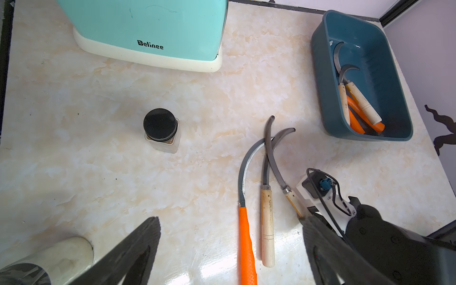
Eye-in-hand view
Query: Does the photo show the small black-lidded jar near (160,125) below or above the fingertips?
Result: above
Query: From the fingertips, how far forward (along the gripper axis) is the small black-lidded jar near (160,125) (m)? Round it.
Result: about 0.14 m
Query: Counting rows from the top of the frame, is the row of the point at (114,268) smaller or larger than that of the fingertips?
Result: larger
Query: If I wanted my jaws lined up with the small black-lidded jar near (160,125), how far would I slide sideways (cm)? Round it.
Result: left 9 cm
